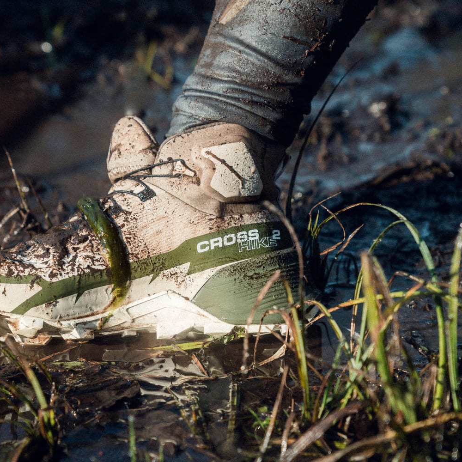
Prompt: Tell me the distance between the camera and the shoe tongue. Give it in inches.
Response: 22.6 inches

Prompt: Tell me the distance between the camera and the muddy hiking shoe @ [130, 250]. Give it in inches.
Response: 20.6 inches

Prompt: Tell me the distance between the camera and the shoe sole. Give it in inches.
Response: 20.7 inches

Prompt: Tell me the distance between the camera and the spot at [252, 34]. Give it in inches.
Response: 21.3 inches

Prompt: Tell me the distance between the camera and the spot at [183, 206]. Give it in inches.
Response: 20.9 inches

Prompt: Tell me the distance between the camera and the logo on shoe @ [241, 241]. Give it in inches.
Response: 20.6 inches

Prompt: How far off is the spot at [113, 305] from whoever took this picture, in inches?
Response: 20.6 inches

